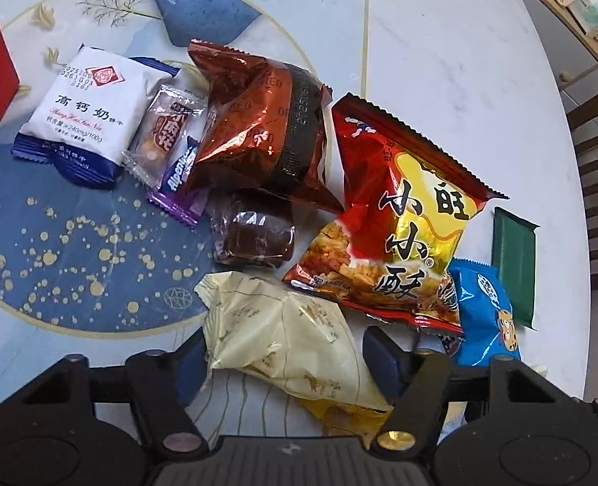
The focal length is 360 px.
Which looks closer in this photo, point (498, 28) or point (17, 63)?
point (17, 63)

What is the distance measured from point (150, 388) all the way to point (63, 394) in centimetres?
2.8

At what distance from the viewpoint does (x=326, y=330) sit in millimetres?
132

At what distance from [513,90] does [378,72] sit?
0.194 m

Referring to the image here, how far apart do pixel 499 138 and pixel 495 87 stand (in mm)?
69

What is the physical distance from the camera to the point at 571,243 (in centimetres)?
29.7

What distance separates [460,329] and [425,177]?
86 millimetres

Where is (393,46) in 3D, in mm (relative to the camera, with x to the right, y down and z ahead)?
(78, -160, 261)

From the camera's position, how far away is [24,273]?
0.138 m

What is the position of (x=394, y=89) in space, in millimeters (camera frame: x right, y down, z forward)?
(71, -114, 247)

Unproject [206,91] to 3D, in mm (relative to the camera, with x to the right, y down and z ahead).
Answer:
(-53, -88, 193)

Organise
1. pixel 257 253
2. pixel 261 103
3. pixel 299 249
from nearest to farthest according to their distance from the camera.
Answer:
pixel 261 103 < pixel 257 253 < pixel 299 249

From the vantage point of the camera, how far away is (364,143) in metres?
0.154

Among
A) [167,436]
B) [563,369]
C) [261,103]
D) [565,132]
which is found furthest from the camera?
[565,132]

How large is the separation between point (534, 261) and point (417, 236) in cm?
17.3

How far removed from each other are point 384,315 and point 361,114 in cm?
9.3

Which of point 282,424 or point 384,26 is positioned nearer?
point 282,424

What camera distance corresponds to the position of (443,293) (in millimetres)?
165

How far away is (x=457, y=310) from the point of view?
17.7cm

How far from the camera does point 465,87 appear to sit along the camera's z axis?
28.4cm

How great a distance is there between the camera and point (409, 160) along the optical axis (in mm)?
150

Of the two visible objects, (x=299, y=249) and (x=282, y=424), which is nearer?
(x=282, y=424)

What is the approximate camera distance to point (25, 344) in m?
0.131
